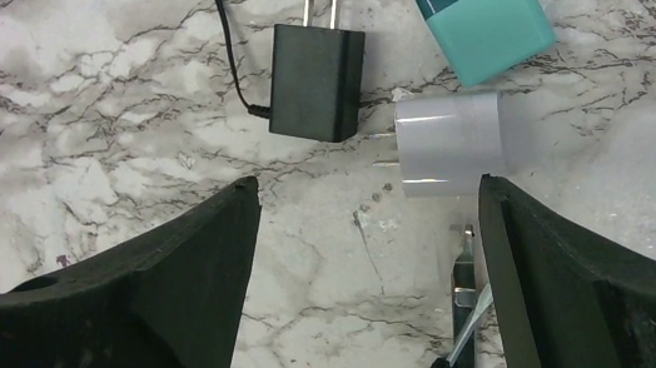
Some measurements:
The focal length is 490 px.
If the black plug at (x=316, y=59) and the teal plug at (x=480, y=8) got mixed up and traded places, where would the teal plug at (x=480, y=8) sit relative to the black plug at (x=316, y=59) afterward, right or left?
=> left
Tap the teal plug at (x=480, y=8) on its left side, camera view. Does the teal plug at (x=480, y=8) end up farther or closer, relative to the black plug at (x=316, y=59)?
=> farther
